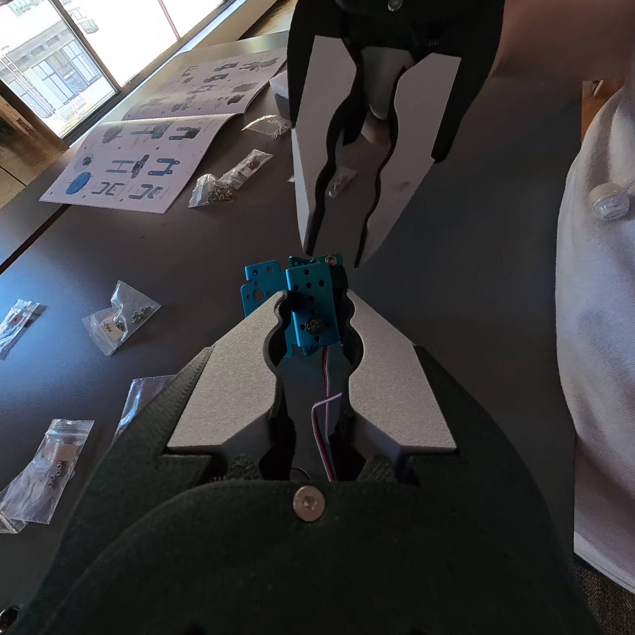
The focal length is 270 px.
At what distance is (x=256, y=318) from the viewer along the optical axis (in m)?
0.109

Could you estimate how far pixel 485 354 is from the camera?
0.521 ft

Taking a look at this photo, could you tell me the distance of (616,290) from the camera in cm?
12.0

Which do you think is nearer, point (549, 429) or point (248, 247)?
point (549, 429)

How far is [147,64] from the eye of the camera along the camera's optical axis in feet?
10.373

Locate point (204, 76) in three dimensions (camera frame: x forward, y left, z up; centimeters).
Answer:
(50.8, 21.5, 45.8)

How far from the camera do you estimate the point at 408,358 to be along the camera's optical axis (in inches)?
3.49

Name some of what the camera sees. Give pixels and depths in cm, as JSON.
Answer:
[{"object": "dark table", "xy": [179, 261], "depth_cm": 26.8}, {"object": "open booklet", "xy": [144, 161], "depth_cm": 38.2}, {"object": "blue bracket assembly", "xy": [311, 311], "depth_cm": 14.1}]

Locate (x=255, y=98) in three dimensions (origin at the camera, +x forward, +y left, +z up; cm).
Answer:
(40.8, 9.5, 33.5)

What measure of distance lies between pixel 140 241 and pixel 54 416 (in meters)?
0.186

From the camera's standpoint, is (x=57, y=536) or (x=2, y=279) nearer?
(x=57, y=536)

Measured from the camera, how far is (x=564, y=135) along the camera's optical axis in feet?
0.735

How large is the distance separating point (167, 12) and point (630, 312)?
204.43 inches

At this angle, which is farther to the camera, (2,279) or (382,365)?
(2,279)

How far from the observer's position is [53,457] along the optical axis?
189mm

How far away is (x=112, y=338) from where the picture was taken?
0.753 feet

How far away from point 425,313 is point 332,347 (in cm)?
6.7
